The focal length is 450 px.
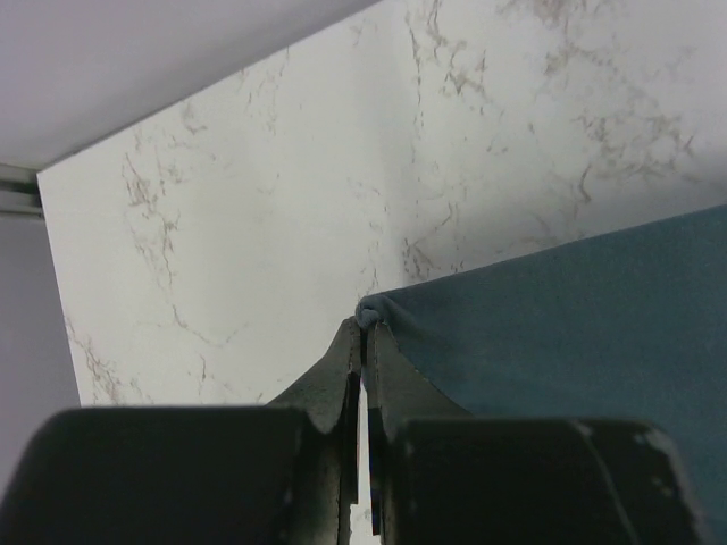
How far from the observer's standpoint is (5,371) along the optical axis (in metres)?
0.299

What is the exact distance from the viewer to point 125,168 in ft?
0.861

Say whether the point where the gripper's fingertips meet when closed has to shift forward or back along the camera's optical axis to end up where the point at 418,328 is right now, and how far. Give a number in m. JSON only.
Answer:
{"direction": "forward", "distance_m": 0.038}

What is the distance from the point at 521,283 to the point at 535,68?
85mm

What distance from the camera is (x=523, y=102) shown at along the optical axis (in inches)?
7.00

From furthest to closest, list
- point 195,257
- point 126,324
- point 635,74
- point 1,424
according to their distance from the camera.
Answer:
1. point 1,424
2. point 126,324
3. point 195,257
4. point 635,74

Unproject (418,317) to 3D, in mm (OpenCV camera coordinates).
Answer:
(20, 18, 184)

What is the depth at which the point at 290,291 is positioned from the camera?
22.3 centimetres

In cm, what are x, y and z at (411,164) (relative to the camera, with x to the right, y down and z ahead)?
(1.8, -4.9, 19.6)

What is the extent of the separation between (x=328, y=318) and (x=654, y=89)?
0.162 m

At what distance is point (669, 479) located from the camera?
0.031 m

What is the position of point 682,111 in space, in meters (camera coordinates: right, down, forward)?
(0.112, -0.058, 0.158)

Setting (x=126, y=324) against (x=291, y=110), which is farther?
(x=126, y=324)

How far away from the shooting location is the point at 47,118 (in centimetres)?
25.5

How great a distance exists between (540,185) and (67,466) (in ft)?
0.582

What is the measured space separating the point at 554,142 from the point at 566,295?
2.37 inches

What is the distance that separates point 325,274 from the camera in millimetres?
215

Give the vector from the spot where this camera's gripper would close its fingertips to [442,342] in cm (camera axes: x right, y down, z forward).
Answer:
(3.2, 1.0, 3.9)

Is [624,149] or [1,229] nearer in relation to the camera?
[624,149]

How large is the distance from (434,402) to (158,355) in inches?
8.87

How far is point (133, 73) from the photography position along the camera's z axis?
229 millimetres

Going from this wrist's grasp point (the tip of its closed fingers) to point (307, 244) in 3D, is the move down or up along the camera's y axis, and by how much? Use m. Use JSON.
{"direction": "up", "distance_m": 0.033}

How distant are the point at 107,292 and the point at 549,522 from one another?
30.0cm

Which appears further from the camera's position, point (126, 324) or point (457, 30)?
point (126, 324)

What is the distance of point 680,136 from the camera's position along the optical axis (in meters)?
0.158

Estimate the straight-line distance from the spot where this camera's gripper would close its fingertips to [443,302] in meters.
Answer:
0.047

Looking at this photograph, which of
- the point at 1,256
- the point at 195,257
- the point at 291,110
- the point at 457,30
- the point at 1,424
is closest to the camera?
the point at 457,30
